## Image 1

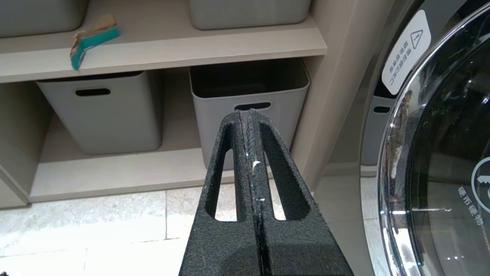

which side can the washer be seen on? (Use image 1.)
Right.
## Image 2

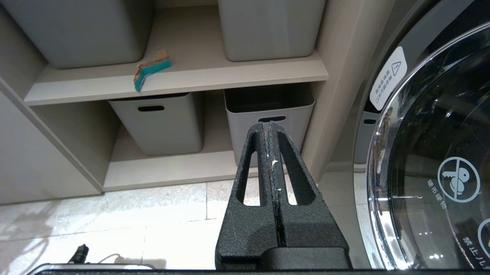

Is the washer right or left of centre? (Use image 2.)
Right.
